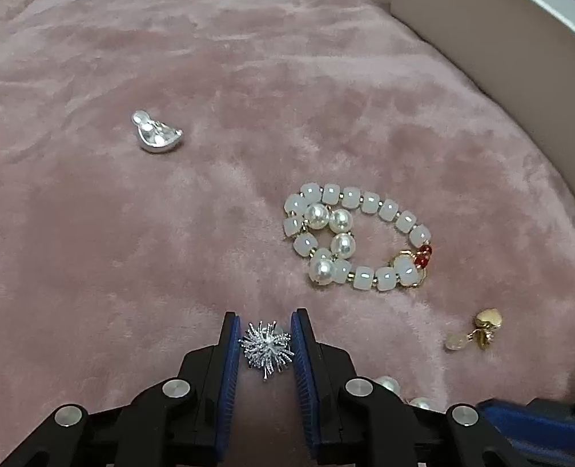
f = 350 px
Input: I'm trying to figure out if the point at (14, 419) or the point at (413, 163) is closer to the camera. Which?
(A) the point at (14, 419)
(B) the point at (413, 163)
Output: A
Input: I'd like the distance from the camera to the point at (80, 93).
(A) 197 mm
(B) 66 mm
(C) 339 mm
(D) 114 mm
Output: A
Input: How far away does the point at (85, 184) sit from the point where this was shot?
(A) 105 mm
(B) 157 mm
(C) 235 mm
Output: B
